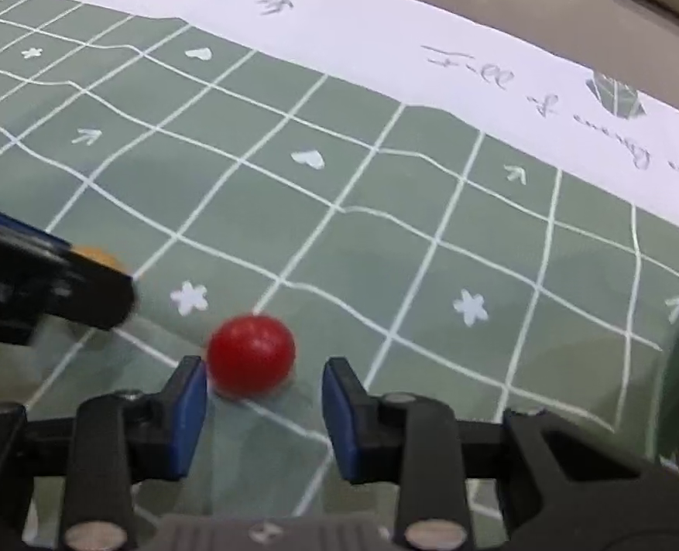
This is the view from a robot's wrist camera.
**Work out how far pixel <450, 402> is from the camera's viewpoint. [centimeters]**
19.7 cm

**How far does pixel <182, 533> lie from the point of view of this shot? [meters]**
0.057 m

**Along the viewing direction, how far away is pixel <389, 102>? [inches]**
12.2 in

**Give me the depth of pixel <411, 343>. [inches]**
8.3 in

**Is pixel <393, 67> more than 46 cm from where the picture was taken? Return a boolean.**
false

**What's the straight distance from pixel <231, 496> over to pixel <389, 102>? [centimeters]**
22.5 cm

